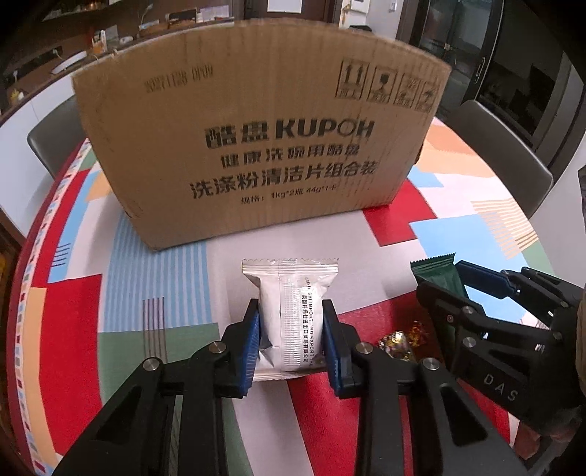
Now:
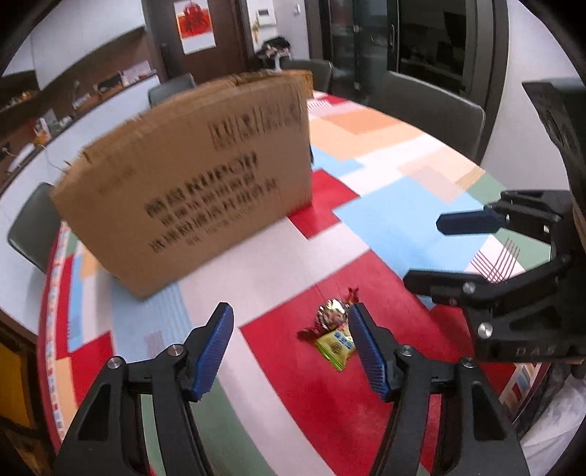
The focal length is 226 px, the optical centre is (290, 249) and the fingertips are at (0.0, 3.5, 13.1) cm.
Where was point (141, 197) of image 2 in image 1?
[208, 114]
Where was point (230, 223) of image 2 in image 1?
[303, 194]
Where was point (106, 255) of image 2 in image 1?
[125, 179]
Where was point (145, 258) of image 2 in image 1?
[176, 200]
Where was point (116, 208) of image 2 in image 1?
[162, 114]
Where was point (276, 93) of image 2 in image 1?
[424, 68]
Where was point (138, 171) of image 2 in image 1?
[219, 74]
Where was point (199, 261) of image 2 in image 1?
[244, 226]
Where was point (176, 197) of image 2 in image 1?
[256, 133]
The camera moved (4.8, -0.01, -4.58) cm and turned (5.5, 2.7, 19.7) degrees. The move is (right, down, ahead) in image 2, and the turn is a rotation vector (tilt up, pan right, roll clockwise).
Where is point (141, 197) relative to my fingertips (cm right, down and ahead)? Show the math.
Match in image 1: (208, 114)
Lens distortion: too large to triangulate
Depth ≈ 13.9 cm
Right of the camera ≈ -11.1 cm
Down from the camera ≈ -3.9 cm
Offset = (right, down, depth) − fingertips = (-11.1, -3.9, 13.9) − (0.0, 3.5, 13.1) = (-11.1, -7.4, 0.8) cm
Between the fingers? no
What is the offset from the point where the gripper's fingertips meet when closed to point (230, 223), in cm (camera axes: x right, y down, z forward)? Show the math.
Match in image 1: (303, 194)
Lens distortion: small
With the camera's turn undone = (303, 194) rotated by (-5.5, -2.7, -19.7) degrees = (277, 217)
Parallax in x = 277 − 230 = 47 px
Pixels from centre = 277 − 290 = -13 px
Depth = (focal length × move right − pixels from centre × move ahead) ÷ parallax = (226 × 4.8 − (-13) × (-4.58)) ÷ 47 = (1084.8 − 59.54) ÷ 47 = 1025.26 ÷ 47 = 21.8 cm
Right of the camera = (x − centre x) × depth ÷ focal length = (230 − 290) × 21.8 ÷ 226 = -5.8 cm
Down from the camera = (y − centre y) × depth ÷ focal length = (223 − 249) × 21.8 ÷ 226 = -2.5 cm
Offset = (right, down, depth) − fingertips = (-5.8, -2.5, 21.8) − (0.0, 3.5, 13.1) = (-5.8, -6.0, 8.7) cm
Between the fingers? no
